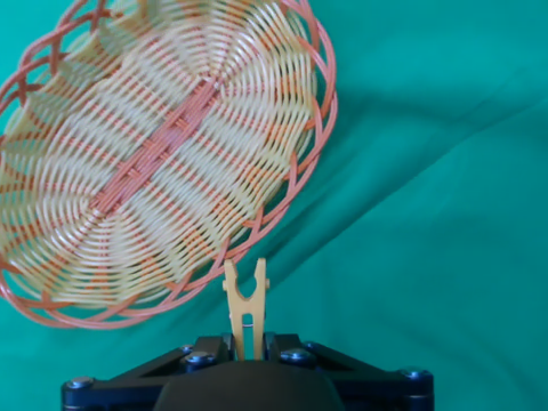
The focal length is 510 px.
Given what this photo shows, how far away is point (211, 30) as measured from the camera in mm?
283

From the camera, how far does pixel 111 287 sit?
0.289 m

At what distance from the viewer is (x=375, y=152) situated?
1.022ft

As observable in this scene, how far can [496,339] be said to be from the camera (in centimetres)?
33.8

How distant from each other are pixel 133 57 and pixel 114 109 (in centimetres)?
3.0

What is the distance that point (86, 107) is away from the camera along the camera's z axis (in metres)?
0.284

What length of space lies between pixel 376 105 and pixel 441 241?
9.4 cm

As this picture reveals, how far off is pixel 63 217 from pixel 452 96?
0.238 metres

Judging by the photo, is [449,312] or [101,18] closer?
[101,18]

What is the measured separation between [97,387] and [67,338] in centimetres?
21.4

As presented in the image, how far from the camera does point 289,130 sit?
284 mm

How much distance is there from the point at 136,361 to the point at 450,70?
0.257 m

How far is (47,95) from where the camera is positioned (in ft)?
0.883

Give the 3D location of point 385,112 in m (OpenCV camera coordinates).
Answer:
(0.066, -0.055, 0.309)

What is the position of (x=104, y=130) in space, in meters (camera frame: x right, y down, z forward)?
(-0.096, -0.042, 0.288)

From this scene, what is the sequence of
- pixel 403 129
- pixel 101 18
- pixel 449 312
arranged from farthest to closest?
pixel 449 312, pixel 403 129, pixel 101 18

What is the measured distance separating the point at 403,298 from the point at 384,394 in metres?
0.213

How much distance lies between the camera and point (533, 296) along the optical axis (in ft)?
1.104

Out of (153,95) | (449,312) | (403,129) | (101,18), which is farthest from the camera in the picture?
(449,312)

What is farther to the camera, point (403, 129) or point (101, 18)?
point (403, 129)

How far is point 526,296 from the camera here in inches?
13.23

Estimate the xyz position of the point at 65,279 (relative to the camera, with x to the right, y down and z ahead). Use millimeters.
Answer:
(-117, 41, 286)
